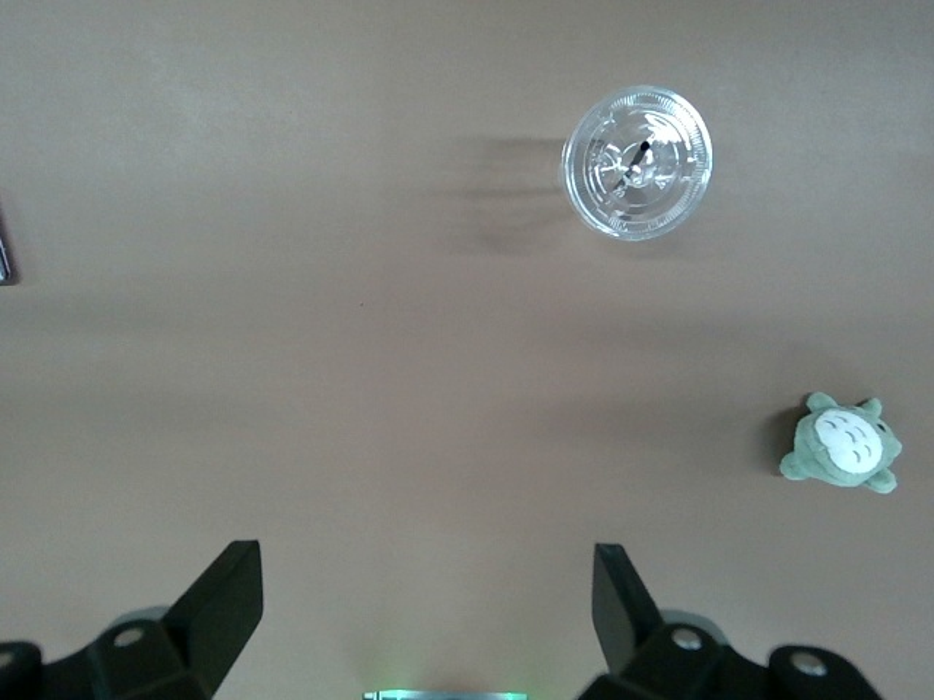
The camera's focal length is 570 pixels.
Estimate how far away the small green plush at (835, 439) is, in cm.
54.3
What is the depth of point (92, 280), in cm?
52.6
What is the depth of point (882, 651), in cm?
66.4
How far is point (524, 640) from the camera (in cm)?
65.1
